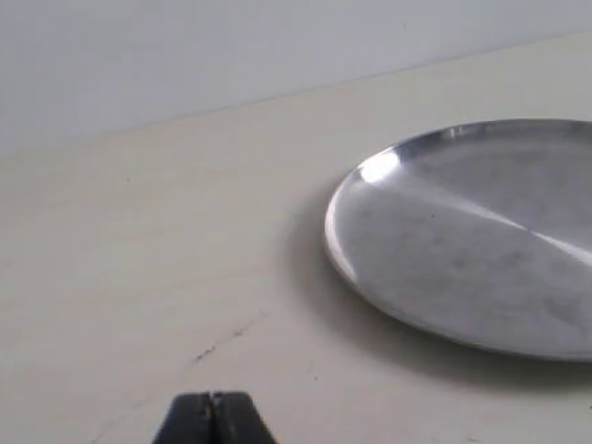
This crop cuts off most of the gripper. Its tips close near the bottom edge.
Input: Does the plate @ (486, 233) sit on the left-hand side of the gripper in this picture?
[A] No
[B] Yes
Output: A
Input: Question for the scene: gripper goes 5.5 inches ahead in its facing direction — is the plate still beyond it?
[A] No
[B] Yes
Output: B
